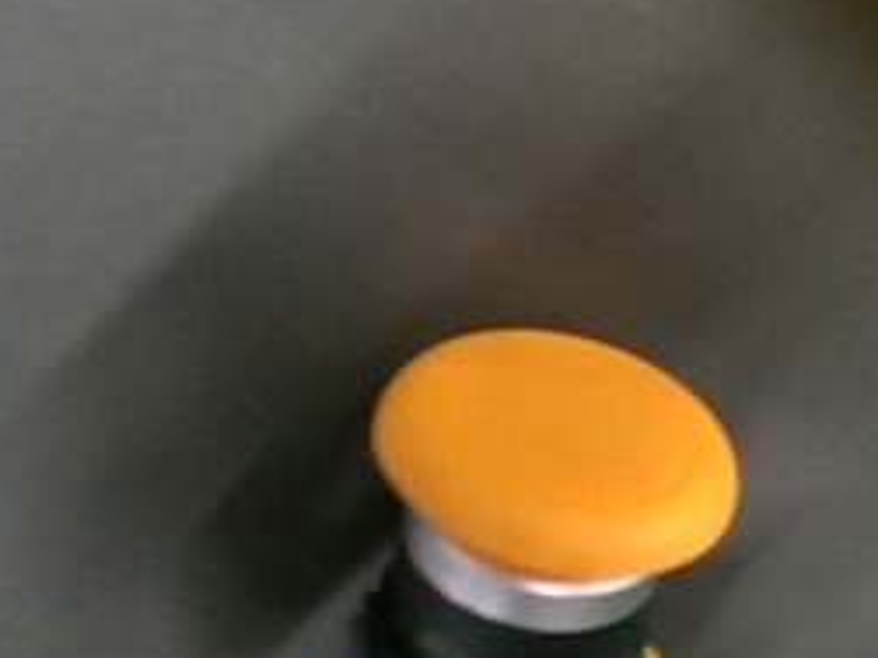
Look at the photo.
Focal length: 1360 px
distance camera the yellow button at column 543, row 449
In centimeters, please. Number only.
13.9

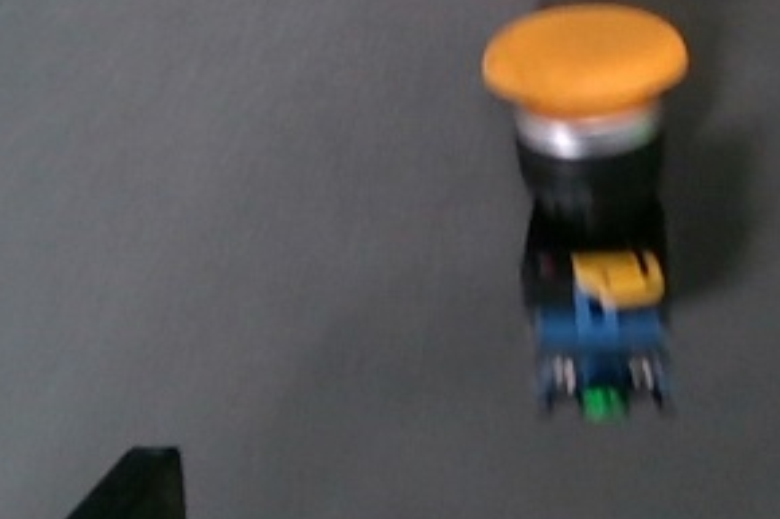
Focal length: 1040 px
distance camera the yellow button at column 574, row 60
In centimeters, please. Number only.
18.8

